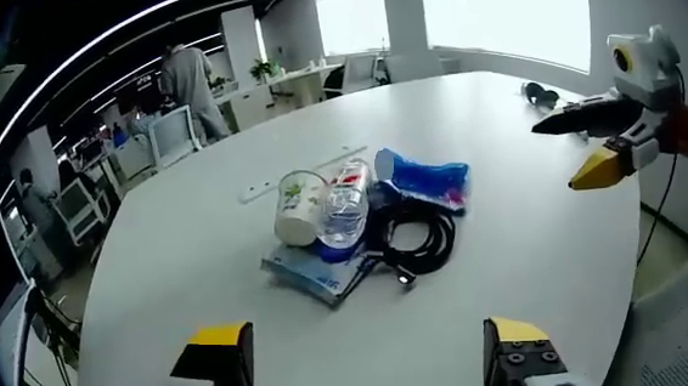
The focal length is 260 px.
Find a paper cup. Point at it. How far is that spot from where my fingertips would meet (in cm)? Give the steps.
Where the fingertips would meet: at (355, 315), depth ≈ 12.4 cm
Paper cup: at (302, 189), depth ≈ 31.6 cm
Ahead = object depth − fingertip depth = 31.6 − 12.4 = 19.2 cm
Right of the fingertips ≈ -7.1 cm
Down from the fingertips ≈ -8.3 cm
Straight-line distance = √(ahead² + right² + down²) = √(19.2² + (-7.1)² + (-8.3)²) = 22.1 cm
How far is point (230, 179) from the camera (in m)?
0.555
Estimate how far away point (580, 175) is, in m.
0.154
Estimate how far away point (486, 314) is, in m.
0.218
